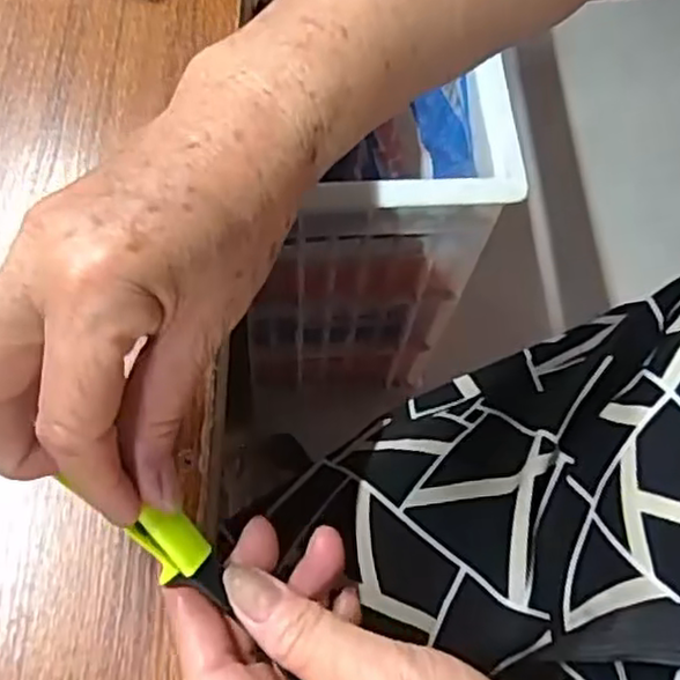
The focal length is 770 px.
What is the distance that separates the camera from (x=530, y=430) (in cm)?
45.1

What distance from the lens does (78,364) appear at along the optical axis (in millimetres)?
204

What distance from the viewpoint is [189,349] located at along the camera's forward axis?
24.0cm

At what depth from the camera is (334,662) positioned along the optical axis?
242mm

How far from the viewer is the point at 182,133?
0.773 ft

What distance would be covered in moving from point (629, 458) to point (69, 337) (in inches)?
11.31

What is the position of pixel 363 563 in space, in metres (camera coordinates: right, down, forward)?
(0.009, 0.126, 0.450)

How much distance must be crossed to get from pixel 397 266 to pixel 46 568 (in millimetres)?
502

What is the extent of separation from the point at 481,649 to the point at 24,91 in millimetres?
384

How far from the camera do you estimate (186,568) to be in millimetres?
258

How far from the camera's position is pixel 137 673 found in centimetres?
28.2

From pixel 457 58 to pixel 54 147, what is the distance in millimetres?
198

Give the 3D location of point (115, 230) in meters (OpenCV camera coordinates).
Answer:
(-0.064, -0.031, 0.206)

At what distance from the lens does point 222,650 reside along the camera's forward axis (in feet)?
0.834

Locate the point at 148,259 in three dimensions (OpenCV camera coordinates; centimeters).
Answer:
(-5.4, -2.3, 20.7)

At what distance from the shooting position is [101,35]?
1.303 feet
